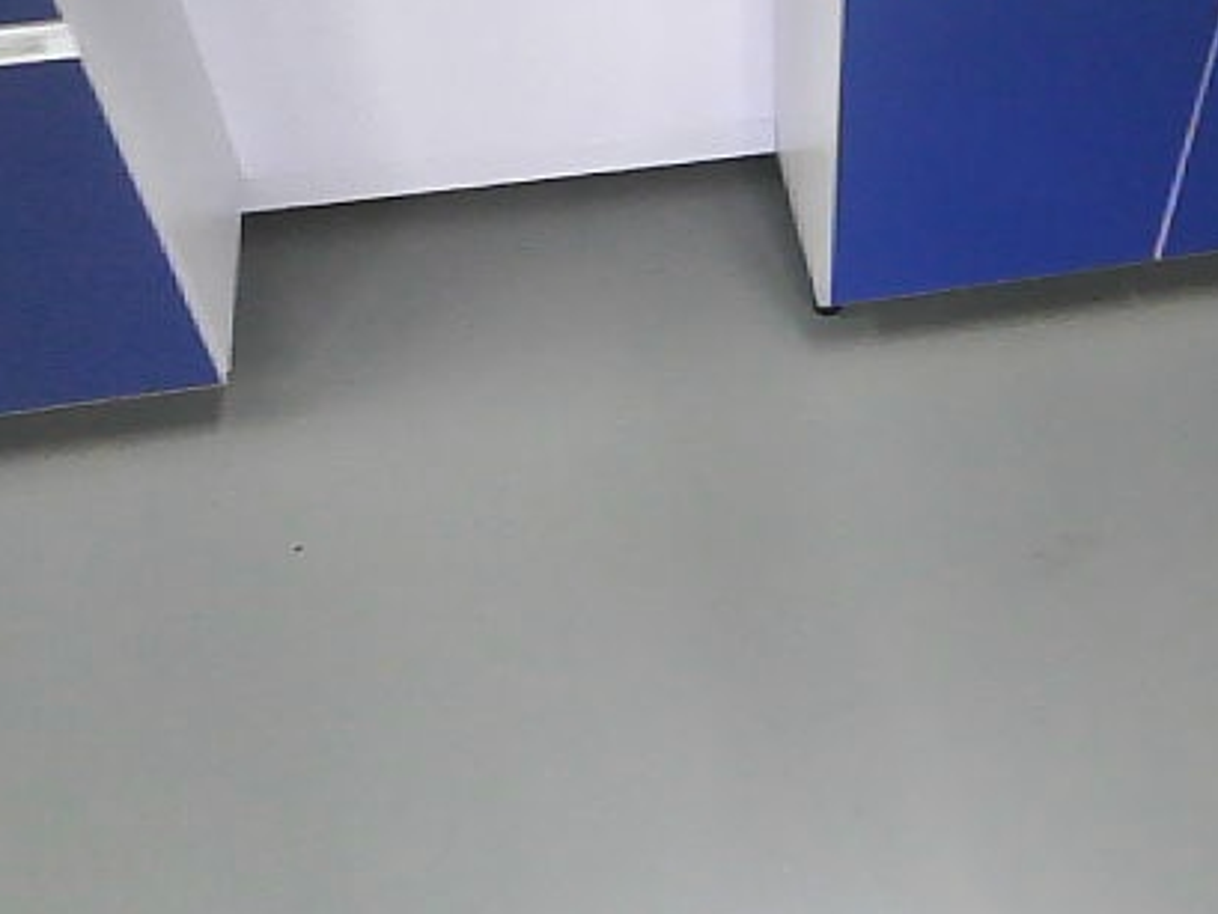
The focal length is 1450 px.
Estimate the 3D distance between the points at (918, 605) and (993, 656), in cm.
9.6
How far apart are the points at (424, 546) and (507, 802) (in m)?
0.326
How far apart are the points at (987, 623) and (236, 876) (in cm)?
76.3
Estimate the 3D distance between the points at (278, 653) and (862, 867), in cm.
64.7
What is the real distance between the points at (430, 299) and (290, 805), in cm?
67.6
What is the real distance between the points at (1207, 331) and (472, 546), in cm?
90.9
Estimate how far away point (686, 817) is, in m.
1.377
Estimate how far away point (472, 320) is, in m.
1.795
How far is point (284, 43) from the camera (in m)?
1.683
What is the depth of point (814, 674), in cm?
147.0
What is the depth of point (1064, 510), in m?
1.588
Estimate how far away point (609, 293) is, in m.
1.816
